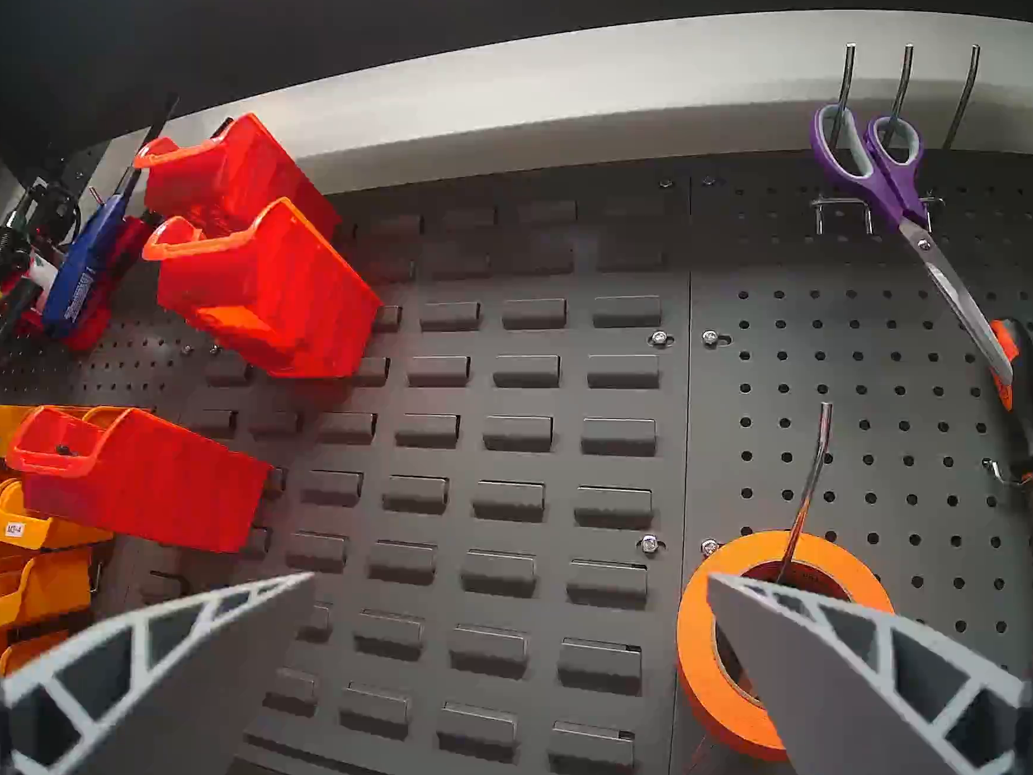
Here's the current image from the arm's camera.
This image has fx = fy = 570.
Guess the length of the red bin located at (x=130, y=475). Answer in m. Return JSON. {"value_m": 0.177}
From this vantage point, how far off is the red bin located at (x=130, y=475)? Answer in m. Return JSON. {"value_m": 0.337}
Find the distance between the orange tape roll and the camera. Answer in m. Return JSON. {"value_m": 0.296}
